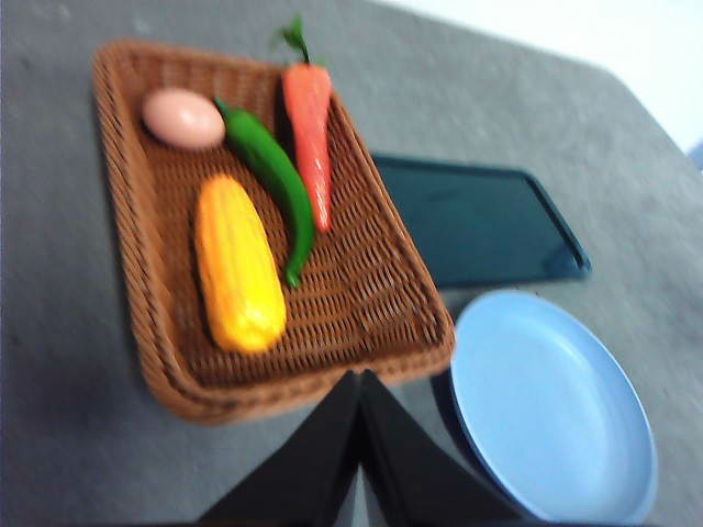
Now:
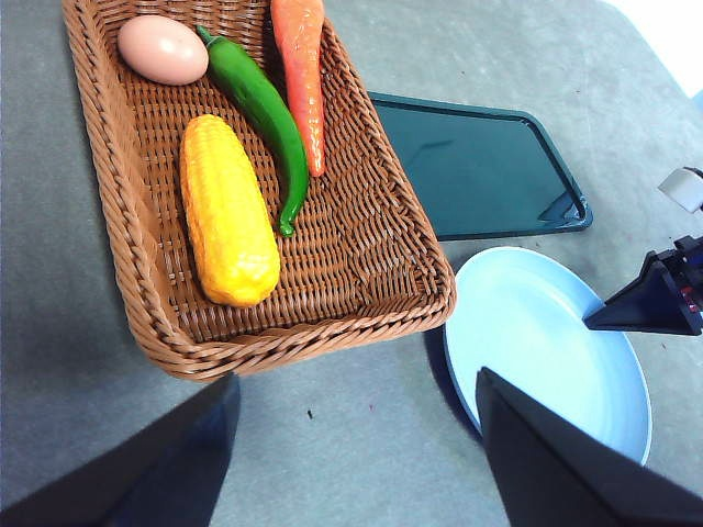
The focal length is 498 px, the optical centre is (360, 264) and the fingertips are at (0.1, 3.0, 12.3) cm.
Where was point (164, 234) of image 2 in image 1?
[177, 285]
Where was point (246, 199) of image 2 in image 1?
[256, 254]
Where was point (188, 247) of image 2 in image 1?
[199, 298]
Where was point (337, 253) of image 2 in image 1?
[341, 302]
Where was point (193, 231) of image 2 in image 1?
[205, 283]
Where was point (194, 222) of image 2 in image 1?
[207, 275]
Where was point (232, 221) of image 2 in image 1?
[242, 275]
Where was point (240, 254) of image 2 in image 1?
[248, 305]
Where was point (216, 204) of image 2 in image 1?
[228, 259]
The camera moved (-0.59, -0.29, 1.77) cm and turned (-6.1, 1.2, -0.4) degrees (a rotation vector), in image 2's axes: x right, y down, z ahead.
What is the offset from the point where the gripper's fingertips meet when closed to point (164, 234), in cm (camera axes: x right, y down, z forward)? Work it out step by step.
Match in image 1: (177, 285)
Lens distortion: small
Without the rotation = (177, 285) rotated by (6.1, -1.2, 0.4) degrees = (165, 231)
Parallax in y = 231 - 234 = -3 px, too small to triangulate
Estimated depth: about 32.1 cm
Right of the camera = (x - centre x) * depth / focal length = (164 - 360) * 32.1 / 498 = -12.6 cm
Down from the camera = (y - centre y) * depth / focal length = (234 - 264) * 32.1 / 498 = -1.9 cm
Offset = (right, down, depth) - fingertips = (-12.6, -1.9, 32.1) - (0.1, 3.0, 12.3) = (-12.7, -4.9, 19.8) cm
If I closed now, would that point be between the fingertips? no
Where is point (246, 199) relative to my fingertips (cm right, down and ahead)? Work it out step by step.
Match in image 1: (256, 254)
Lens distortion: small
Without the rotation = (256, 254) rotated by (6.1, -1.2, 0.4) degrees = (244, 200)
Parallax in x = 244 - 246 = -2 px, too small to triangulate
Estimated depth: about 30.0 cm
Right of the camera = (x - centre x) * depth / focal length = (246 - 360) * 30.0 / 498 = -6.9 cm
Down from the camera = (y - centre y) * depth / focal length = (199 - 264) * 30.0 / 498 = -3.9 cm
Offset = (right, down, depth) - fingertips = (-6.9, -3.9, 30.0) - (0.1, 3.0, 12.3) = (-7.0, -6.9, 17.7) cm
If I closed now, would that point be between the fingertips? no
